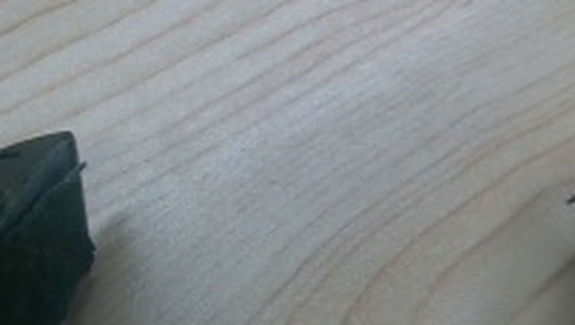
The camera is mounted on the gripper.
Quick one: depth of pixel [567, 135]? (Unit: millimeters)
110 millimeters from the camera.
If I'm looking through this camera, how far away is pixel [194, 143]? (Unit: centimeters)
I'd estimate 11.1 centimeters.
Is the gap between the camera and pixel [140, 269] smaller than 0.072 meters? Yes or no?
No
